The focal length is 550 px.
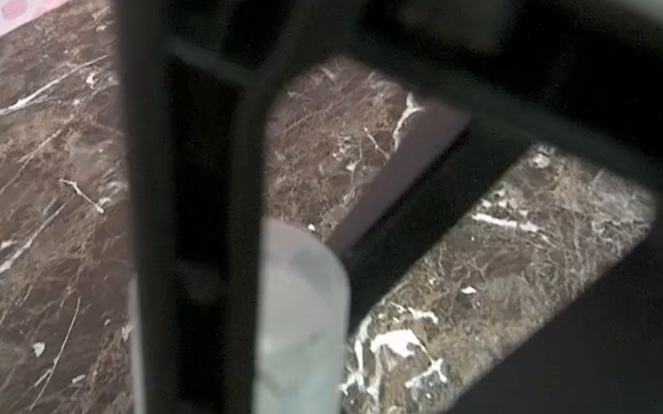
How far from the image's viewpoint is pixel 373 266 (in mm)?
95

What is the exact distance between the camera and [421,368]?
319 millimetres

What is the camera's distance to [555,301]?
0.354 m

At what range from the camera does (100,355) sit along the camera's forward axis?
1.009ft

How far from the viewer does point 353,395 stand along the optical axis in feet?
1.002

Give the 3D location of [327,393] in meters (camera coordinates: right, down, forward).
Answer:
(-0.001, 0.019, 0.067)

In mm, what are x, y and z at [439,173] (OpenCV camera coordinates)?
(16, -5, 90)

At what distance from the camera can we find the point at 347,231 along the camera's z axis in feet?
0.313

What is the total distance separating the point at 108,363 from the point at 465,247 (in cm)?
22.4

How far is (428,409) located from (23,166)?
0.332 m

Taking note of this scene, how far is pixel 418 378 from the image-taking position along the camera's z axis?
0.315 m

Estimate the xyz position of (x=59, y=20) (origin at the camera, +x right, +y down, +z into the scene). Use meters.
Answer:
(-0.322, -0.204, 0.587)

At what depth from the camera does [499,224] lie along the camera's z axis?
391mm

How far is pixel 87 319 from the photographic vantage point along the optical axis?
0.323m

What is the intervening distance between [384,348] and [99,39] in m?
0.438
